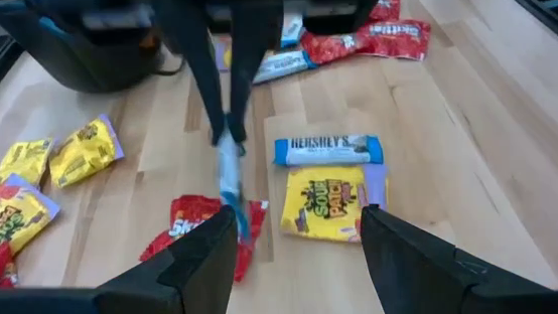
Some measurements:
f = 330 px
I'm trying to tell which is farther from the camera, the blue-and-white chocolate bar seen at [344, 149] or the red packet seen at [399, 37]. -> the red packet
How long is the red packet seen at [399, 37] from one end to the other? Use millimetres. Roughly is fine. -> 74mm
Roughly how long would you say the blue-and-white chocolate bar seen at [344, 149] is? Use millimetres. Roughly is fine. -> 93mm
